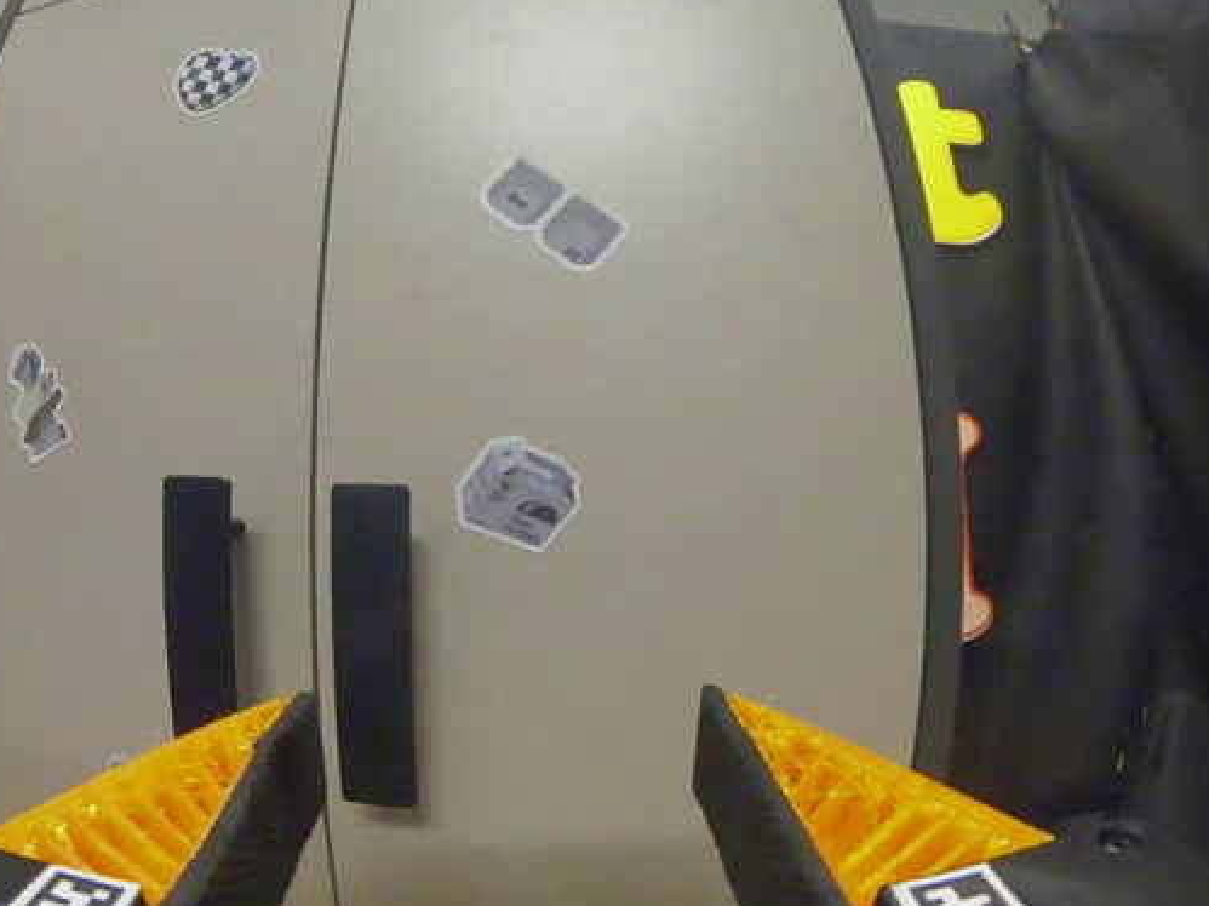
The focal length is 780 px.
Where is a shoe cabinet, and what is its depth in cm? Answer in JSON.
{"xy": [410, 454], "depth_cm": 30.6}
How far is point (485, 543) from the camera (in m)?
0.294
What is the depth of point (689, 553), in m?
0.284
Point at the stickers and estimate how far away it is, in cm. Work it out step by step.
Location: (514, 490)
Edges: (465, 470), (570, 519)
Size in pixels = √((570 - 465)² + (519 - 470)²) = 116 px
True size ≈ 4.6 cm
Depth = focal length · true size / size in pixels = 780 · 4.6 / 116 = 30.9 cm
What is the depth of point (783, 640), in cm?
27.1
